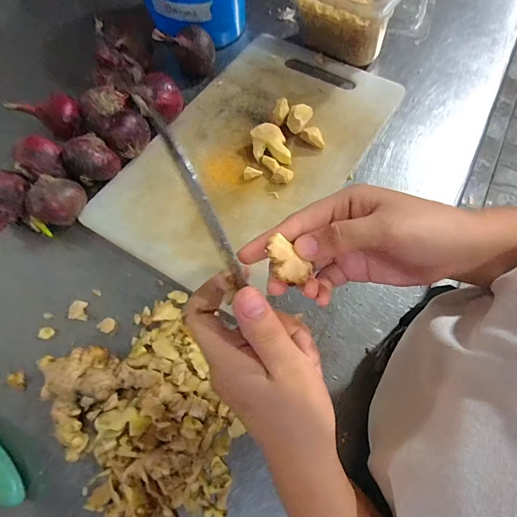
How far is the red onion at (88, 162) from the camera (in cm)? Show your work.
Endpoints: (68, 140), (109, 180)
Physical span ≈ 6.9 cm
Span in the image = √((109 − 68)² + (180 − 140)²) = 57 px
Focal length ≈ 360 px
Depth = focal length × physical span / span in the image = 360 × 6.9 / 57 = 43.6 cm
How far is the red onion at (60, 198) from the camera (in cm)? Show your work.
Endpoints: (24, 201), (87, 201)
Physical span ≈ 7.1 cm
Span in the image = 87 − 24 = 63 px
Depth = focal length × physical span / span in the image = 360 × 7.1 / 63 = 40.6 cm
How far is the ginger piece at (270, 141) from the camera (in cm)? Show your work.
Endpoints: (251, 130), (290, 164)
Physical span ≈ 6.7 cm
Span in the image = √((290 − 251)² + (164 − 130)²) = 52 px
Depth = focal length × physical span / span in the image = 360 × 6.7 / 52 = 46.4 cm
